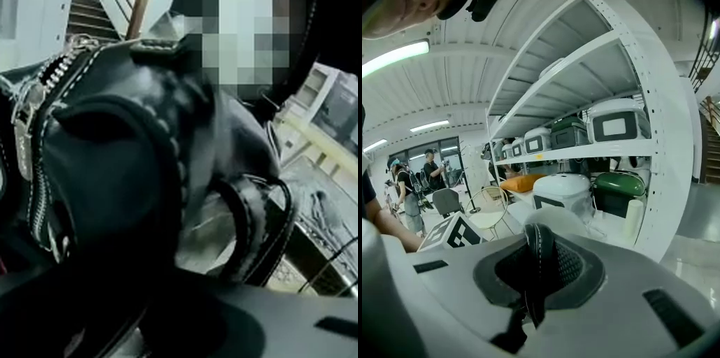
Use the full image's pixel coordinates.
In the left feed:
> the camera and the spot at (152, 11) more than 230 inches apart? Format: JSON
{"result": false}
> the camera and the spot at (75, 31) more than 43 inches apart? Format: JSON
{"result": true}
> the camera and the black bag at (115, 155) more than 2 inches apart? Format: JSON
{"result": true}
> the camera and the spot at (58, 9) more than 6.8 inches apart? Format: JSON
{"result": true}
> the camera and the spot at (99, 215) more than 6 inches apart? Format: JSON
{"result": false}
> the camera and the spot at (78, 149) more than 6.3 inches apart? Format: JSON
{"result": false}
